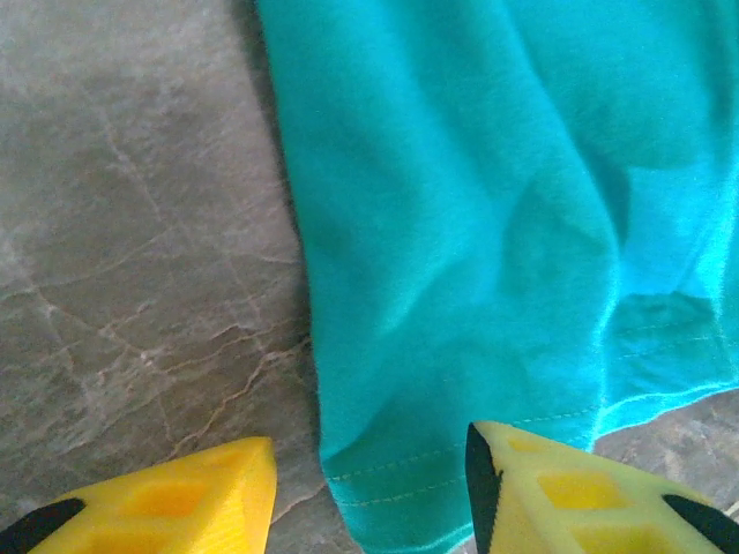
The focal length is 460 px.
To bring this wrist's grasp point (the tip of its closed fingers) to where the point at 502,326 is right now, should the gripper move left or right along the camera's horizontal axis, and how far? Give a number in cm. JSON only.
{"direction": "right", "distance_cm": 3.3}

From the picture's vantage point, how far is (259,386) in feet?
0.305

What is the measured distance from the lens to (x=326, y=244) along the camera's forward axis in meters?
0.090

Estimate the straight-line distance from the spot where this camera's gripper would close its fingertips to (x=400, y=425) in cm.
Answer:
1.3

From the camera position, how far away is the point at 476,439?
0.085 m

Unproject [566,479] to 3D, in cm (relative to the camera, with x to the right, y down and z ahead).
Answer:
(3.2, 3.2, 7.1)

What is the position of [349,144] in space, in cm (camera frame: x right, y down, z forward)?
(-0.3, -2.5, 8.5)

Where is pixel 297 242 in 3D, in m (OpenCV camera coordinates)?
(-0.013, -0.007, 0.089)

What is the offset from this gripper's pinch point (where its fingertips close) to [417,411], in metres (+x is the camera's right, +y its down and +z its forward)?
(0.011, -0.004, 0.012)

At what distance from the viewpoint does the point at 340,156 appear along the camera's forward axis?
0.086 metres

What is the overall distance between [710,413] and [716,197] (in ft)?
0.337

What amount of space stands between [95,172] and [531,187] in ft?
0.288

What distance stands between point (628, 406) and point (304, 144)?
130mm

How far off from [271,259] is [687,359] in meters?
0.138

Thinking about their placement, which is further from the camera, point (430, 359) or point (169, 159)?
point (430, 359)

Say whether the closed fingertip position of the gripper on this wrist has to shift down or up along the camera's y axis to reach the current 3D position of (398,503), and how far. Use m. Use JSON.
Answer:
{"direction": "down", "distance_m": 0.018}

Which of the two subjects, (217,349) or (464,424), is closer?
(217,349)

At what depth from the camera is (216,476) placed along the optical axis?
0.072 metres

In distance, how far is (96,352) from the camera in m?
0.078

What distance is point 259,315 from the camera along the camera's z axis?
8.9 cm

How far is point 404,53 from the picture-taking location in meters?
0.087

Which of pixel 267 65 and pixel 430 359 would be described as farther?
pixel 430 359

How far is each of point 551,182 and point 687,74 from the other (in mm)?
60

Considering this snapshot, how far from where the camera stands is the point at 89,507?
64 millimetres
